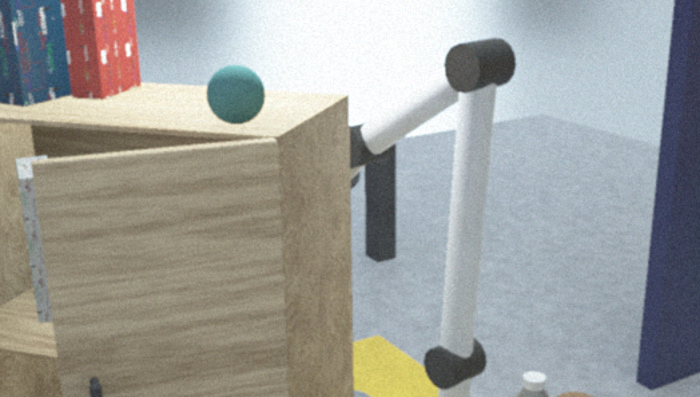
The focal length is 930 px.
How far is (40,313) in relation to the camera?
3.629 ft

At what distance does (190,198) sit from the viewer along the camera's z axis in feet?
2.73

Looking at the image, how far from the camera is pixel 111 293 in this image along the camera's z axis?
834 millimetres

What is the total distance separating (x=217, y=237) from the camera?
0.85m

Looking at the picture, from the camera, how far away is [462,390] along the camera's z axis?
1.24 metres

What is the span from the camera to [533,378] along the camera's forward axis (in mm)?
1238

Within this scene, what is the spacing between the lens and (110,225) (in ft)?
2.68
